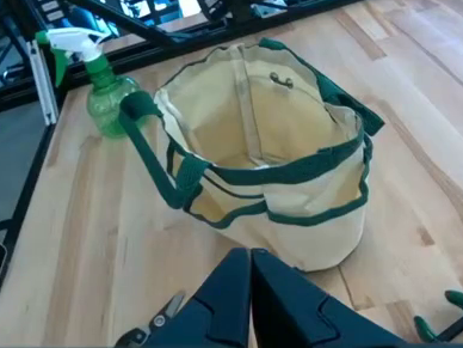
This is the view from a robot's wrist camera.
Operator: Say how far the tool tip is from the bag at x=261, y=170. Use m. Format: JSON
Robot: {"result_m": 0.152}
